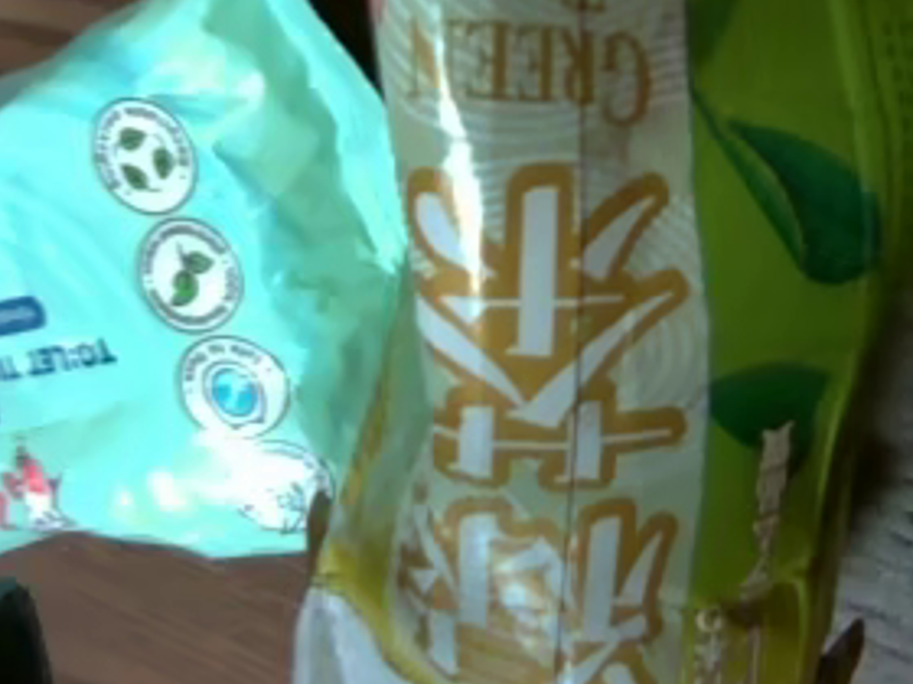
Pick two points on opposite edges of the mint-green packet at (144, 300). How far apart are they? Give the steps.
True span ≈ 6.9 cm
Edges: (71, 47), (218, 554)
Span in pixels = √((218 − 71)² + (554 − 47)²) = 528 px
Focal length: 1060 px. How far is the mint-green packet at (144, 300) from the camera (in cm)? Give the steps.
Distance from the camera = focal length × true span ÷ span in pixels = 1060 × 6.9 ÷ 528 = 13.9 cm
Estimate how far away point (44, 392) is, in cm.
14.5
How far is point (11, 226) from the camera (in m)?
0.14
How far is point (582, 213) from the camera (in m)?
0.07
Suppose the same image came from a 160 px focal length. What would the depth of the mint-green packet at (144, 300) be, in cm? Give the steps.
Distance from the camera = focal length × true span ÷ span in pixels = 160 × 6.9 ÷ 528 = 2.1 cm
